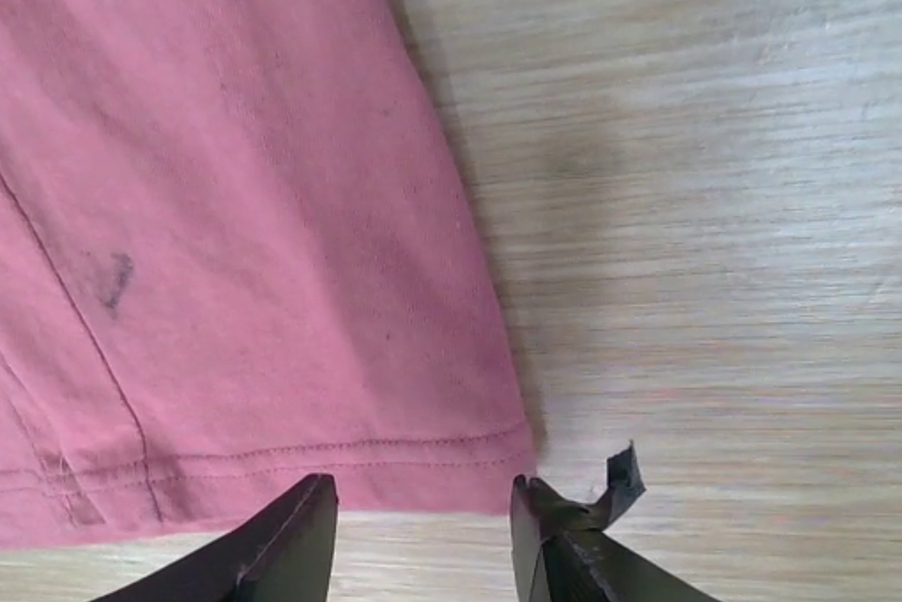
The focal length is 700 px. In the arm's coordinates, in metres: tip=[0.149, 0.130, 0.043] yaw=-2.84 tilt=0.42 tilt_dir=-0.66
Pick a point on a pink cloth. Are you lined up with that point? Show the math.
Pink cloth: at (175, 264)
Going straight down, the gripper lands at: (449, 421)
Gap right in the picture: about -0.069 m
Gap up in the picture: about 0.035 m
Picture right, in the arm's axes = (cos(yaw), sin(yaw)) = (cos(-2.84), sin(-2.84)) = (-0.955, -0.297)
Picture up, in the arm's axes = (-sin(yaw), cos(yaw)) = (0.297, -0.955)
Move = gap right * picture right + gap up * picture up = -0.069 * (-0.955, -0.297) + 0.035 * (0.297, -0.955) = (0.076, -0.013) m
New position = tip + move = (0.149, 0.130) + (0.076, -0.013) = (0.225, 0.117) m
Distance to move = sqrt(0.076^2 + (-0.013)^2) = 0.077 m
Lined up (within 0.02 m)? 0.077 >= 0.02, so no
